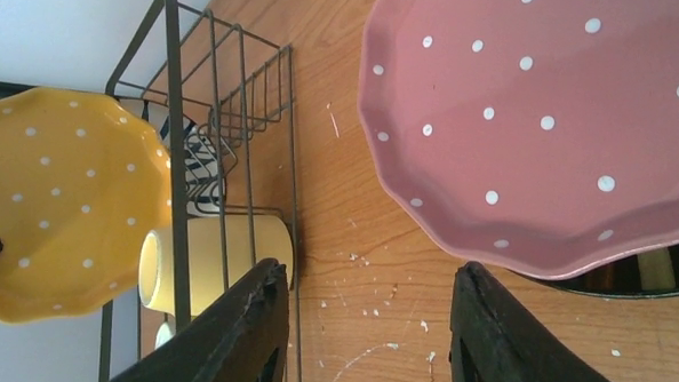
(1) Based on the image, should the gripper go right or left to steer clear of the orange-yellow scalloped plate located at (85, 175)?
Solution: right
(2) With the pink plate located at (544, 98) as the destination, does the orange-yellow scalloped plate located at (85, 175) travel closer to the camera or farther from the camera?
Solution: closer
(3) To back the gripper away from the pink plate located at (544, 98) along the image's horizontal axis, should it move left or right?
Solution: left
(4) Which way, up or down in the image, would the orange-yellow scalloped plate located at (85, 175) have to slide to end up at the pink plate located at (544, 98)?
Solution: up
